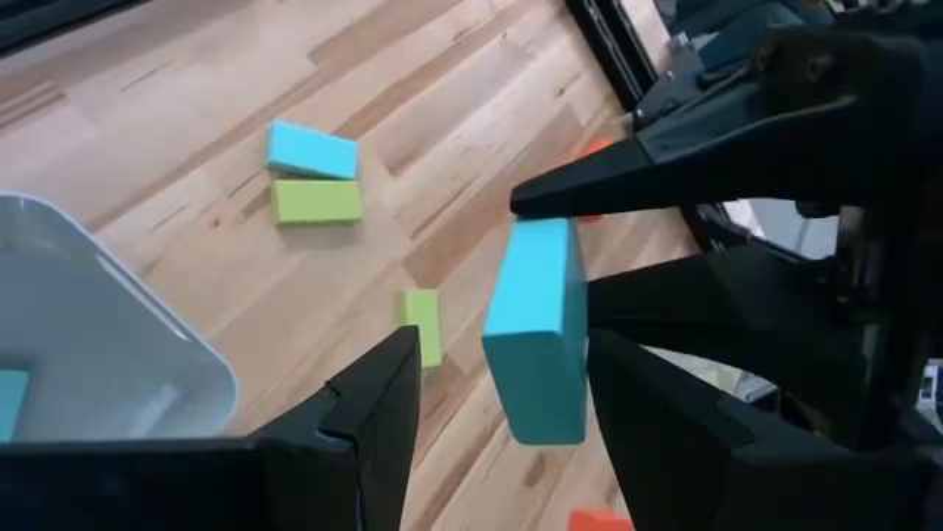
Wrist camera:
Q1. Is the green block at pixel <313, 201> located at the right of the gripper, in this picture? (Y/N)
A1. N

Q2. From the camera, how far is the green block at pixel <313, 201>? Round it. Use a full sentence.
A2. Seen from the camera, the green block at pixel <313, 201> lies at a depth of 0.34 meters.

